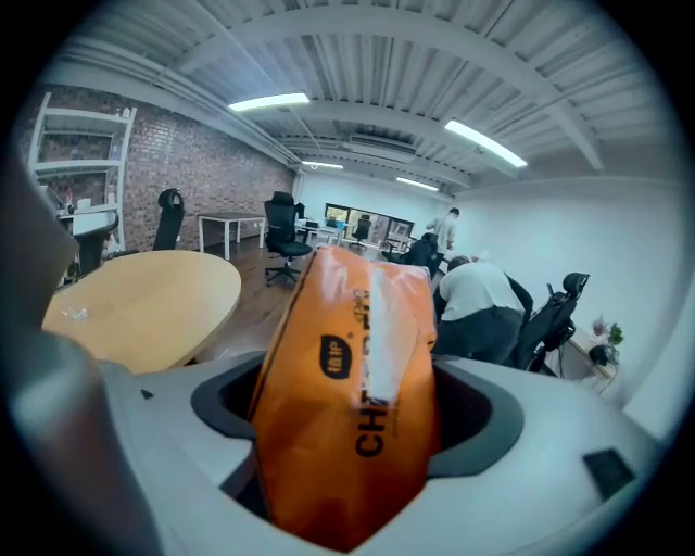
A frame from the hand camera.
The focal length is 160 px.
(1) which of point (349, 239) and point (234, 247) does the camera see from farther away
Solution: Point (349, 239), it's more distant.
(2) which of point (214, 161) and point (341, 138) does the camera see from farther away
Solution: Point (341, 138), it's more distant.
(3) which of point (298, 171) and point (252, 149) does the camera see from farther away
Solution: Point (298, 171), it's more distant.
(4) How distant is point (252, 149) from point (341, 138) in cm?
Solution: It's about 215 centimetres.
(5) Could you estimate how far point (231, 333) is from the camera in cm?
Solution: 119 centimetres.
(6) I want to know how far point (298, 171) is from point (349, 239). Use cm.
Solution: I'd say 301 centimetres.
